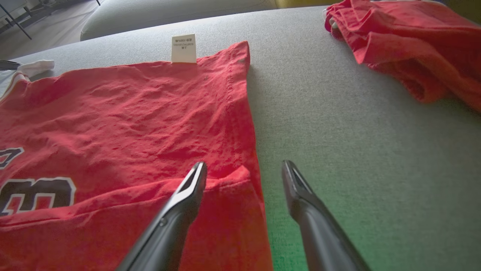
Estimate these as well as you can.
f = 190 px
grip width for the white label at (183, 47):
2.7 cm
